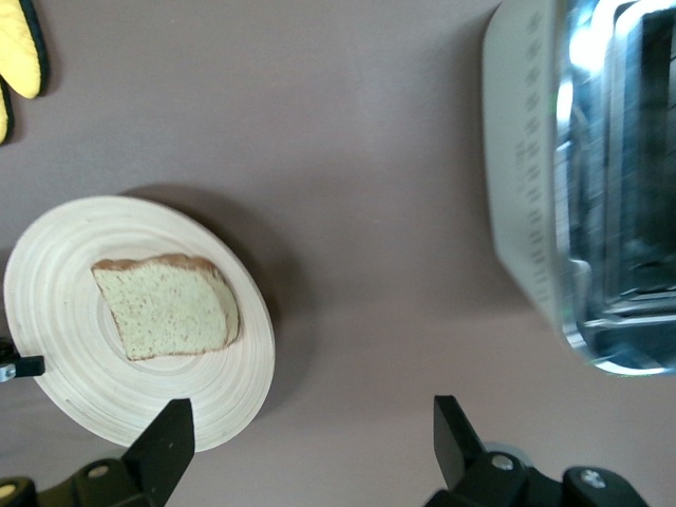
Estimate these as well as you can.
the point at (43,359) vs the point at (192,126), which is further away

The point at (43,359)

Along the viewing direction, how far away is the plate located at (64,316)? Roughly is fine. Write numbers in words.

Forty-five centimetres

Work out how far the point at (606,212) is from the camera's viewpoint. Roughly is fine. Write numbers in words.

Twenty-one centimetres

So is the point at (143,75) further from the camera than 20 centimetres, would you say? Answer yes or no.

Yes

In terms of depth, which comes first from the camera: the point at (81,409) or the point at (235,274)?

The point at (235,274)

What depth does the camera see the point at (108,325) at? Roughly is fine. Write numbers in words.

Forty-six centimetres

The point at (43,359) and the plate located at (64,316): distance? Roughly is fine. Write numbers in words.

Six centimetres

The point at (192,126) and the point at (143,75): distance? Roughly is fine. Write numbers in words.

Six centimetres

